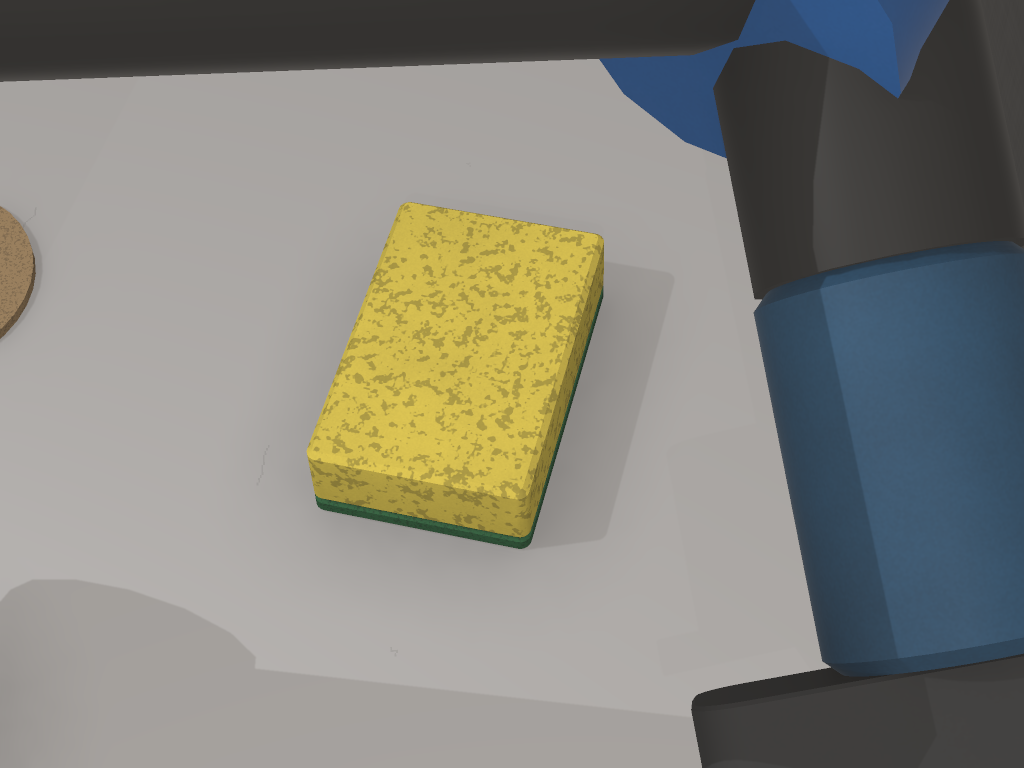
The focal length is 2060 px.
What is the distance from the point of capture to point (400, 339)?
0.682 metres

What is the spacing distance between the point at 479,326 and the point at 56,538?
15.6 cm

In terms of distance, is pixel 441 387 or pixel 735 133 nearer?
pixel 735 133

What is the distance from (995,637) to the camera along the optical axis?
0.354 m

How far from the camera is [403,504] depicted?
2.180 feet

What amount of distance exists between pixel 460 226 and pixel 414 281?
0.094 ft

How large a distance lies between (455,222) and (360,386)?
0.250 feet

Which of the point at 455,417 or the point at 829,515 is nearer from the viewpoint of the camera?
the point at 829,515

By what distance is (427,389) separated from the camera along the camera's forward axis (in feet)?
2.197

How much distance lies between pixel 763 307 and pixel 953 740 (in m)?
0.085

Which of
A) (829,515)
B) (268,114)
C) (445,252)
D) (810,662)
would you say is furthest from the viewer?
(268,114)

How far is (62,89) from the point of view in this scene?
0.803 metres

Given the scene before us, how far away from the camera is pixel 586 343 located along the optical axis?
713 millimetres

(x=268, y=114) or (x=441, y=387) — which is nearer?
(x=441, y=387)

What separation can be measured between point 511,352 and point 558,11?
0.335 m

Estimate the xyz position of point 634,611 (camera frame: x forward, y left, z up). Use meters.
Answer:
(0.654, -0.039, -0.072)

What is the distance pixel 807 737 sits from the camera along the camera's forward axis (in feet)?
1.193

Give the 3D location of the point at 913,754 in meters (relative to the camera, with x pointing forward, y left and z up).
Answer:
(0.362, -0.071, -0.065)

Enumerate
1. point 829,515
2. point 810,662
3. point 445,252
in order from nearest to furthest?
point 829,515
point 810,662
point 445,252

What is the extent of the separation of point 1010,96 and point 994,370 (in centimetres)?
93.5

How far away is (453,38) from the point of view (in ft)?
1.128

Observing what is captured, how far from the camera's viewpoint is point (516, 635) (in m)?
0.650

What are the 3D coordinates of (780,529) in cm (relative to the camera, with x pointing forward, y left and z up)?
(67.1, -8.8, -4.7)
